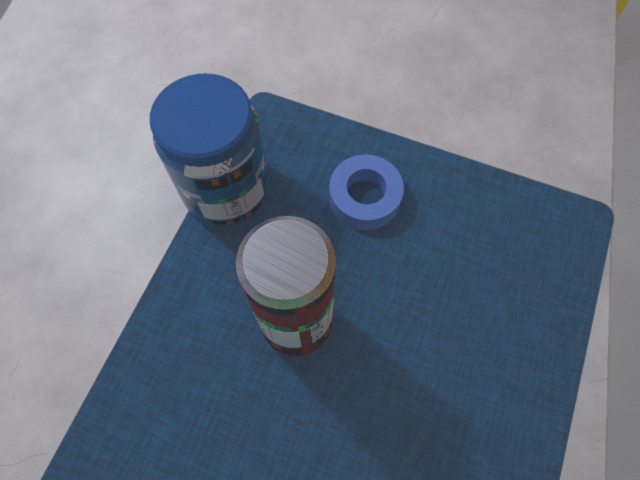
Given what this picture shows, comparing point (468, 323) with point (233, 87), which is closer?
point (233, 87)

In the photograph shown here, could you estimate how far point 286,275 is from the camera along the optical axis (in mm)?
280

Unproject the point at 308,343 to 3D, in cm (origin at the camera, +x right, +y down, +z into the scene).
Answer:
(-0.8, 6.9, 36.1)

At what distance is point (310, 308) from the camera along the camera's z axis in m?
0.288

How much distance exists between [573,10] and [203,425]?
1.655 ft

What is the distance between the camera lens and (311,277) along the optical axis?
0.918ft

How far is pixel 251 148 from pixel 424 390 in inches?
8.26

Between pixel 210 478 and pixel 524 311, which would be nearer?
pixel 210 478

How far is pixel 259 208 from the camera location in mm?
445

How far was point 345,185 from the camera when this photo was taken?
0.431 metres

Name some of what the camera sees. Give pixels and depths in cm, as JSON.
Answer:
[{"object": "jar", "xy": [211, 147], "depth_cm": 34.7}]

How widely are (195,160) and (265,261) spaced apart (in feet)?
0.342

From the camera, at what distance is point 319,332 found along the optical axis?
35.2 centimetres

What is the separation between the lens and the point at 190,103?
1.182ft

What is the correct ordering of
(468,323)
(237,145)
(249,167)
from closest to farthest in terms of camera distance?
(237,145) → (249,167) → (468,323)

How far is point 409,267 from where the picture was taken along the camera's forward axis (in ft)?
1.392

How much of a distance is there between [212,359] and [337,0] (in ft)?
1.195

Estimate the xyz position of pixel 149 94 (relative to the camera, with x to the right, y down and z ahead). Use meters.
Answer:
(-0.154, -0.132, 0.491)
